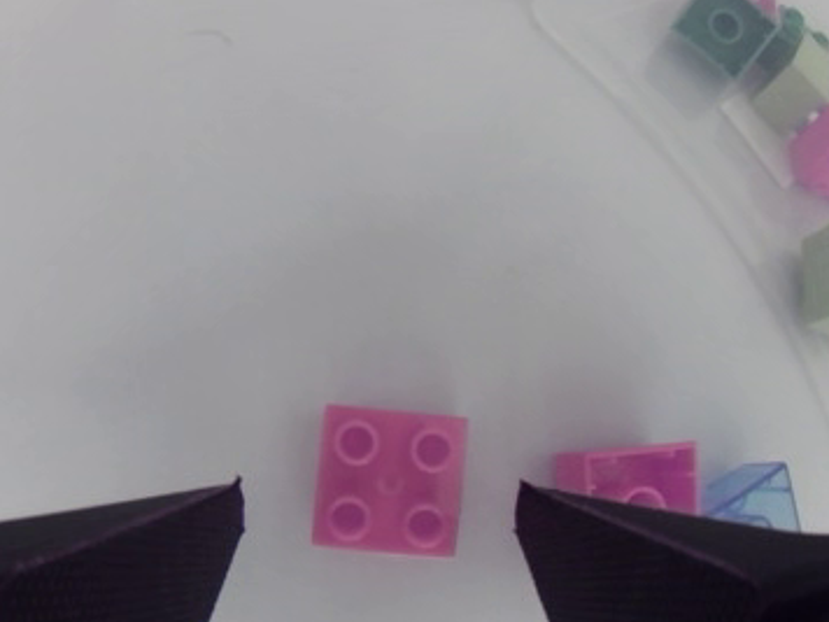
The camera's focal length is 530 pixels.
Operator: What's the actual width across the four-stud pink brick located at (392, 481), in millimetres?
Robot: 31 millimetres, roughly.
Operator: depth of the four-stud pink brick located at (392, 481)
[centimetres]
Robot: About 11.0 centimetres.
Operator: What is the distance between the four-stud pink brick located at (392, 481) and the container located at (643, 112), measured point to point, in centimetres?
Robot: Looks like 14.5 centimetres.
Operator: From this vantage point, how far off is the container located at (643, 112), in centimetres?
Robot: The container located at (643, 112) sits about 15.0 centimetres away.
